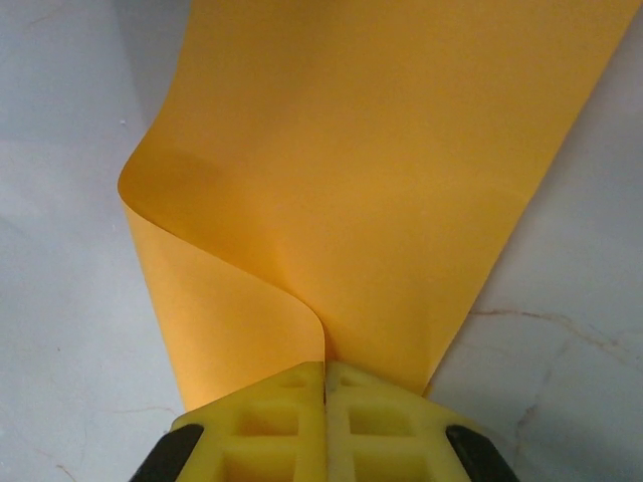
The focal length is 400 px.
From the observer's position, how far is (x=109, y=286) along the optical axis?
14.2cm

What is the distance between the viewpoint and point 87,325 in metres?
0.154

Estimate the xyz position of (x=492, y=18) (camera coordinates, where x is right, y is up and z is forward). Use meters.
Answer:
(0.030, 0.039, 0.068)

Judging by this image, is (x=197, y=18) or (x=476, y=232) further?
(x=197, y=18)

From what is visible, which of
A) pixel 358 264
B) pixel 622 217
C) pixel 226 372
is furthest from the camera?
pixel 226 372

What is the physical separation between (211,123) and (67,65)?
0.081 m

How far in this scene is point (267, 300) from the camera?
0.098 meters

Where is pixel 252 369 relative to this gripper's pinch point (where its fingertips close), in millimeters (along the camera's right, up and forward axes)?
(-19, 0, 9)

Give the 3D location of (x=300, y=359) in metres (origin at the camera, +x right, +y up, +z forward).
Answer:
(-0.004, -0.029, 0.095)

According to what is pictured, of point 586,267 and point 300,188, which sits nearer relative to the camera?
point 586,267

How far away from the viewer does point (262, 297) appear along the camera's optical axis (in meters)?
0.099

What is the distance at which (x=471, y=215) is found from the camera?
0.073 metres

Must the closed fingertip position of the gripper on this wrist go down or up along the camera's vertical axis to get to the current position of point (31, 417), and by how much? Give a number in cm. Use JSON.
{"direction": "down", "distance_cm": 5.3}

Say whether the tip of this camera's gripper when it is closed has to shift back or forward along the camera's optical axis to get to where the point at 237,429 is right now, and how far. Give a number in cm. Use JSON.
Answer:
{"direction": "back", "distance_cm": 2.7}

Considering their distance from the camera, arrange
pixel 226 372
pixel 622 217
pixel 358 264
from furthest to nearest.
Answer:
1. pixel 226 372
2. pixel 358 264
3. pixel 622 217

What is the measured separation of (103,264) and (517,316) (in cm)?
13.5

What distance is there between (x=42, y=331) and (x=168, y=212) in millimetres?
114

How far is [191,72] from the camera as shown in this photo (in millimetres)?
105

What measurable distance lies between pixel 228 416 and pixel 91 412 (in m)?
0.129

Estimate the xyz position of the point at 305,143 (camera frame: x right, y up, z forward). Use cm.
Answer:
(-0.3, 2.2, 8.8)

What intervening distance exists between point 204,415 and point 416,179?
57mm

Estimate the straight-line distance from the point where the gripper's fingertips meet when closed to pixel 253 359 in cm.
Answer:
2.1

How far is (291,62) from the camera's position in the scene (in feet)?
0.287

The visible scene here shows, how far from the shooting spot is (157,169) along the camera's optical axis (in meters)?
0.114

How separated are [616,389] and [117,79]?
15.1 centimetres

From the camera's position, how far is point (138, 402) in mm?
141

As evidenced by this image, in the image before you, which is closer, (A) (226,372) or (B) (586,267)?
(B) (586,267)
